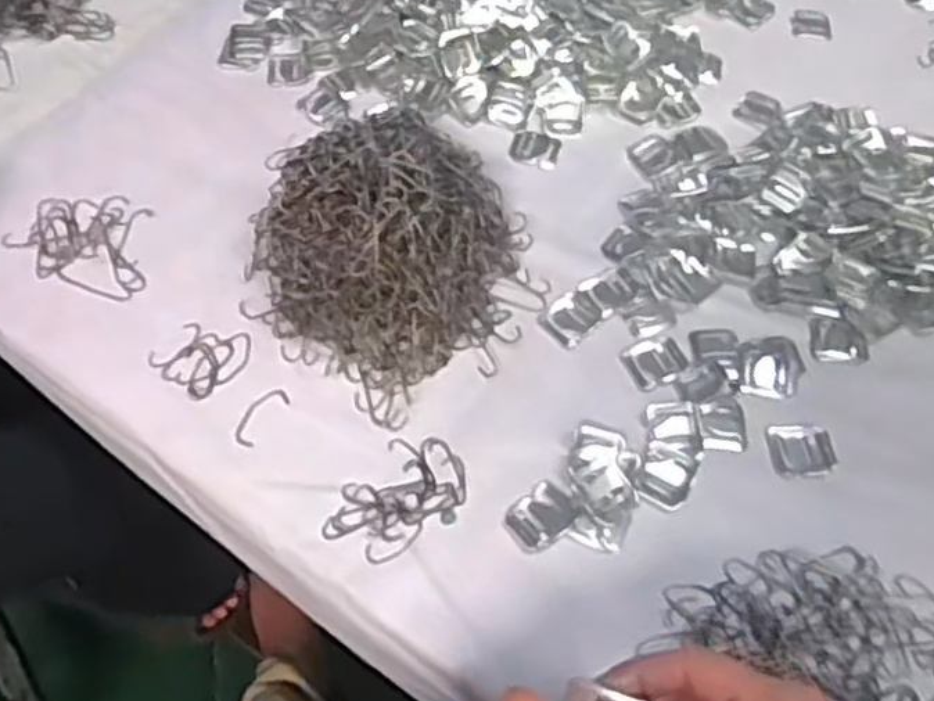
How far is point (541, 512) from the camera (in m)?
0.513
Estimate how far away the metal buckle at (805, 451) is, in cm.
54.6
